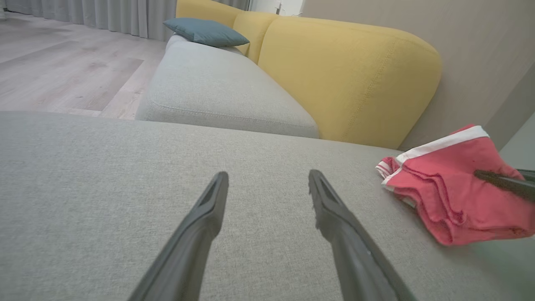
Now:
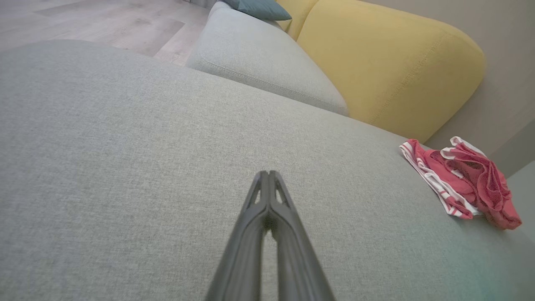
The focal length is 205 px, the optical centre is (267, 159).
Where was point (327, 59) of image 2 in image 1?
[289, 78]
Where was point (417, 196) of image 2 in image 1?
[406, 226]
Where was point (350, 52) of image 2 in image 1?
[309, 69]
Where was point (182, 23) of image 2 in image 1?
[141, 60]
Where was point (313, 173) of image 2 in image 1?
[283, 236]
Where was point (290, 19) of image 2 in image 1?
[248, 43]
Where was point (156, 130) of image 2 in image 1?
[68, 231]
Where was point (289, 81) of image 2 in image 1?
[251, 110]
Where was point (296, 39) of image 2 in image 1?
[256, 62]
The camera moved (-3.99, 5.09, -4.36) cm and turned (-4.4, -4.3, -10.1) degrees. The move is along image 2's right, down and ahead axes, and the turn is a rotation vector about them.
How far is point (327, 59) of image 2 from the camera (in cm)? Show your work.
Match in image 1: (289, 78)
Lens distortion: small
With the camera's turn undone = (289, 78) rotated by (4.4, 4.3, 10.1) degrees = (322, 65)
Parallax in y = 65 - 59 = 6 px, too small to triangulate
Estimated depth ≈ 103.5 cm
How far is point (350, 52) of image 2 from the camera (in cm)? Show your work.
Match in image 1: (309, 69)
Lens distortion: small
With the camera's turn undone = (309, 69) rotated by (4.4, 4.3, 10.1) degrees = (345, 58)
Parallax in y = 58 - 52 = 6 px, too small to triangulate
Estimated depth ≈ 86.4 cm
